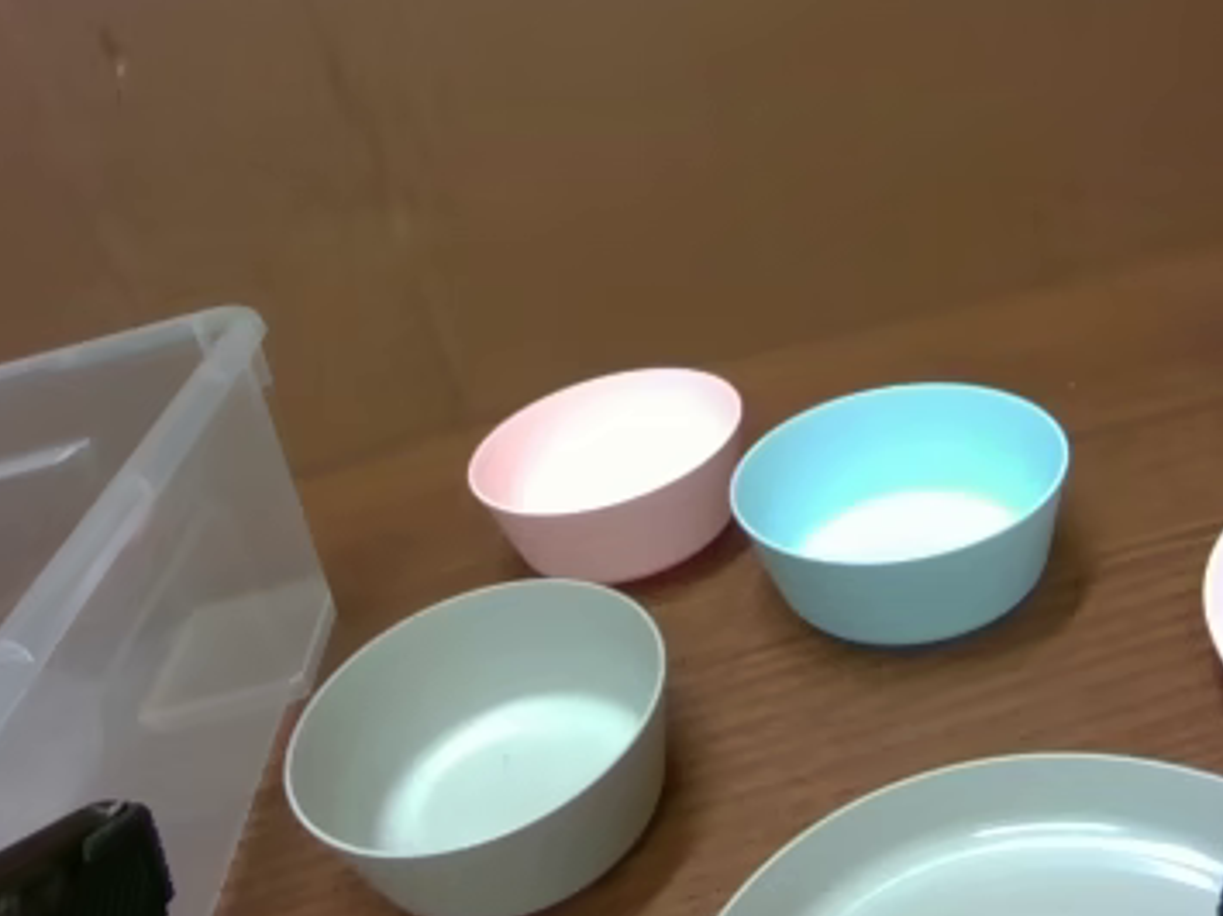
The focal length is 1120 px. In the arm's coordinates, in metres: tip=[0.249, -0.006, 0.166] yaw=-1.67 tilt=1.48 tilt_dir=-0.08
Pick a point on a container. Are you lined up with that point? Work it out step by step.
Container: pixel (477, 742)
Where the gripper would land if it went straight down: below the image
Error right in the image ≈ -0.117 m
Error up in the image ≈ 0.224 m
Image right, in the arm's axes = (cos(yaw), sin(yaw)) = (cos(-1.67), sin(-1.67)) = (-0.099, -0.995)
Image up, in the arm's axes = (-sin(yaw), cos(yaw)) = (0.995, -0.099)
Move = error right × image right + error up × image up = -0.117 × (-0.099, -0.995) + 0.224 × (0.995, -0.099) = (0.234, 0.094) m
Goal = tip + move = (0.249, -0.006) + (0.234, 0.094) = (0.483, 0.088) m
Distance to move = √(0.234² + 0.094²) = 0.252 m
Lined up (within 0.02 m)? 0.252 ≥ 0.02, so no
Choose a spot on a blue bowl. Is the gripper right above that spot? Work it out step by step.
Blue bowl: pixel (900, 483)
Where the gripper would land if it went straight down: below the image
Error right in the image ≈ 0.049 m
Error up in the image ≈ 0.327 m
Image right, in the arm's axes = (cos(yaw), sin(yaw)) = (cos(-1.67), sin(-1.67)) = (-0.099, -0.995)
Image up, in the arm's axes = (-sin(yaw), cos(yaw)) = (0.995, -0.099)
Move = error right × image right + error up × image up = 0.049 × (-0.099, -0.995) + 0.327 × (0.995, -0.099) = (0.321, -0.081) m
Goal = tip + move = (0.249, -0.006) + (0.321, -0.081) = (0.570, -0.087) m
Distance to move = √(0.321² + (-0.081)²) = 0.331 m
Lined up (within 0.02 m)? 0.331 ≥ 0.02, so no
